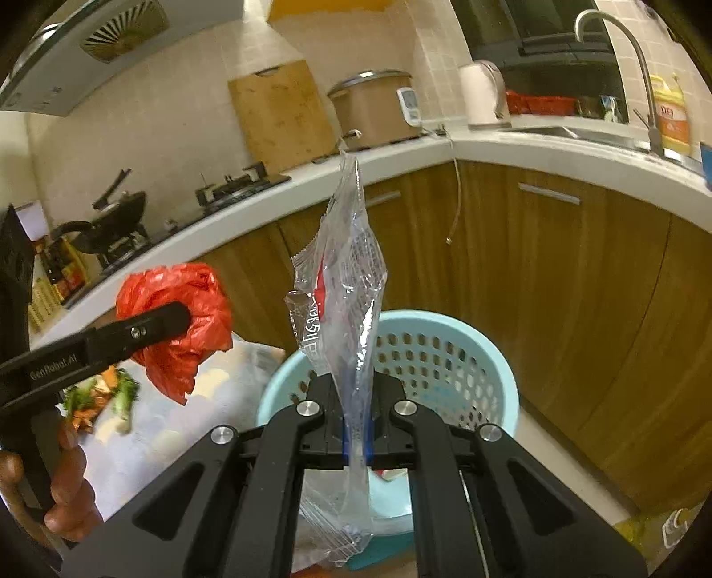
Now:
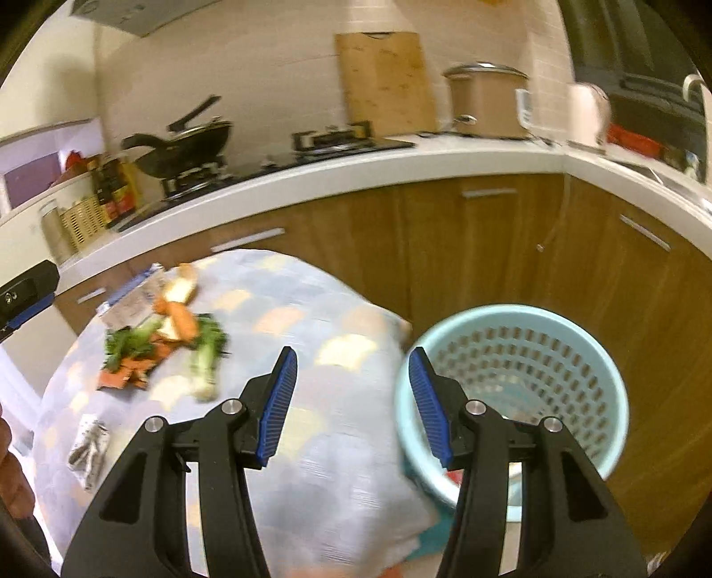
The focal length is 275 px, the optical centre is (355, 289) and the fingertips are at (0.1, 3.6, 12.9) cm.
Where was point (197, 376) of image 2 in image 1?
[115, 415]
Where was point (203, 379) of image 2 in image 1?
[119, 417]
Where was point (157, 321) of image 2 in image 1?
[93, 379]
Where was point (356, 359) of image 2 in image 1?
[212, 389]
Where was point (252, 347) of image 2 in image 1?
[155, 390]
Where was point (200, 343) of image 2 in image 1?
[117, 391]
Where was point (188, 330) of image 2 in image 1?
[111, 382]
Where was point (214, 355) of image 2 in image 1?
[129, 399]
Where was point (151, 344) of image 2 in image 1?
[92, 398]
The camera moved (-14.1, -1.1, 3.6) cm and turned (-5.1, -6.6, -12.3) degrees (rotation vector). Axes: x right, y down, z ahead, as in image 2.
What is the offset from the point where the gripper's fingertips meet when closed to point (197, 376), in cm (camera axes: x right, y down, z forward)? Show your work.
Match in image 1: (115, 415)
Lens distortion: too large to triangulate
Estimated depth ~ 21.5 cm
Right of the camera ~ -14.6 cm
Down from the camera ~ 8.2 cm
From the fingertips = (right, down, depth) - fingertips = (-14.6, 8.2, 21.5) - (0.1, 3.6, 12.9) = (-14.7, 4.6, 8.6) cm
Between the fingers? no
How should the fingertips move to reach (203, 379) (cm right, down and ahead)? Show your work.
Match in image 1: (119, 417)
Lens distortion: too large to triangulate
Estimated depth ~ 21.4 cm
Right of the camera ~ -13.9 cm
Down from the camera ~ 8.3 cm
From the fingertips = (right, down, depth) - fingertips = (-13.9, 8.3, 21.4) - (0.1, 3.6, 12.9) = (-14.0, 4.7, 8.5) cm
Between the fingers? no
